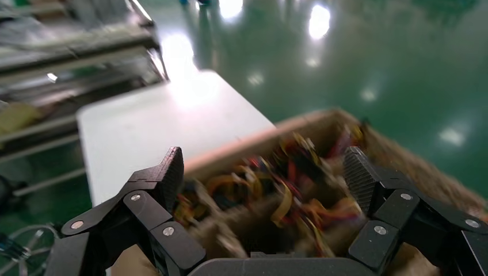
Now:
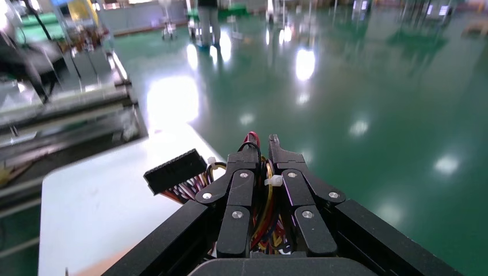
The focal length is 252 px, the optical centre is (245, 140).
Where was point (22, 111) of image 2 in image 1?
[50, 47]
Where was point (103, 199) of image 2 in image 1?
[139, 132]
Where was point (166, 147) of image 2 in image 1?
[193, 89]
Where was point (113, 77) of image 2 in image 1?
[134, 17]
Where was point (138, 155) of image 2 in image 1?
[167, 95]
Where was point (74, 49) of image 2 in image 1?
out of view
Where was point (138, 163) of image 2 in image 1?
[167, 103]
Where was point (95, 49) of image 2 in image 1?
out of view
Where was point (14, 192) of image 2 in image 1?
[44, 129]
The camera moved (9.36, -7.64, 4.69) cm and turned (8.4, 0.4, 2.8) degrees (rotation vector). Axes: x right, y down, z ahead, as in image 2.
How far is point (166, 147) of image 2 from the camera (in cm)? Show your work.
Match in image 1: (193, 89)
Lens distortion: small
Corrected for the turn = (193, 89) rotated by (-8.4, -0.4, -2.8) degrees = (191, 129)
Parallax in x = 191 − 166 = 25 px
Pixels from centre = 191 − 245 = -54 px
Depth = (focal length × move right − pixels from centre × move ahead) ÷ parallax = (252 × 9.36 − (-54) × 4.69) ÷ 25 = (2358.72 − (-253.26)) ÷ 25 = 2611.98 ÷ 25 = 104.5 cm
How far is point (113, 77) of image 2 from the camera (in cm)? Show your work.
Match in image 1: (134, 17)
Lens distortion: small
Corrected for the turn = (134, 17) rotated by (-8.4, -0.4, -2.8) degrees = (133, 65)
Parallax in x = 133 − 113 = 20 px
Pixels from centre = 133 − 245 = -112 px
Depth = (focal length × move right − pixels from centre × move ahead) ÷ parallax = (252 × 9.36 − (-112) × 4.69) ÷ 20 = (2358.72 − (-525.28)) ÷ 20 = 2884 ÷ 20 = 144.2 cm
